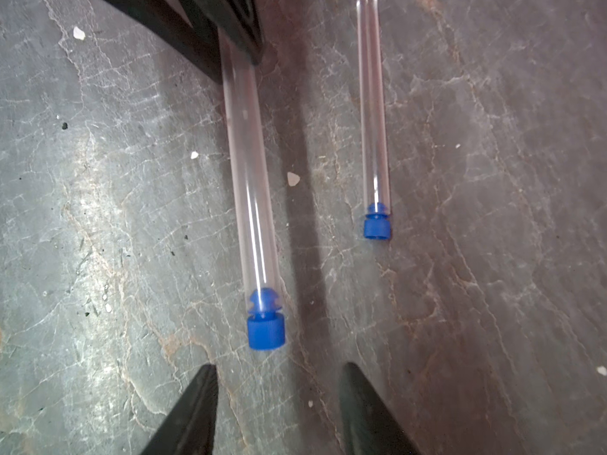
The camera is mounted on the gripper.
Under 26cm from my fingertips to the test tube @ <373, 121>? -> Yep.
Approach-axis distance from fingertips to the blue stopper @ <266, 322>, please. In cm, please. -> 2.2
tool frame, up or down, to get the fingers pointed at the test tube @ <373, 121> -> up
